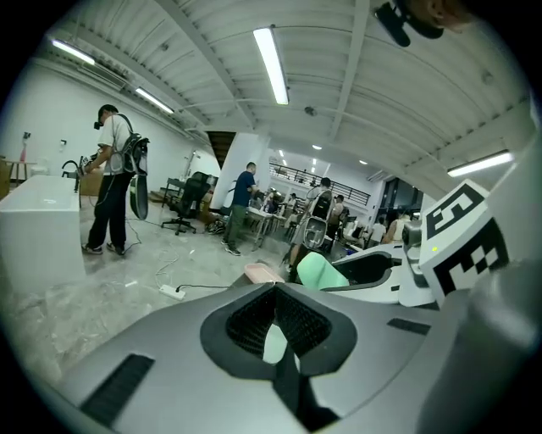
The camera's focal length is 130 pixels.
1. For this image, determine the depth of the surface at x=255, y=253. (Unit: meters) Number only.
2.44
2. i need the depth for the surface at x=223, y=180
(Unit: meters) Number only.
3.18
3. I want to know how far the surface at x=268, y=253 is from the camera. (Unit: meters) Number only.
2.63
